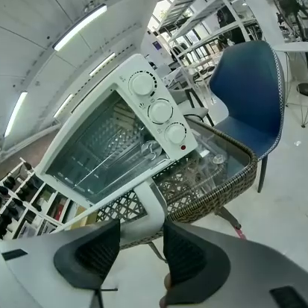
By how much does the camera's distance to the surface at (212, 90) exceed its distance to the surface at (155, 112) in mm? The range offset of the surface at (212, 90) beyond the surface at (155, 112) is 390 millimeters.
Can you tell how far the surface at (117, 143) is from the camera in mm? The distance from the camera to the surface at (117, 143) comes out to 498 millimeters.
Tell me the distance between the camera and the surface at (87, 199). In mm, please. The surface at (87, 199) sits 338 millimeters from the camera.
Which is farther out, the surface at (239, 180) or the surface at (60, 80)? In this photo, of the surface at (239, 180) and the surface at (60, 80), the more distant one is the surface at (60, 80).
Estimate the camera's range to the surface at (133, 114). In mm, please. In this image, the depth of the surface at (133, 114) is roughly 346 millimeters.
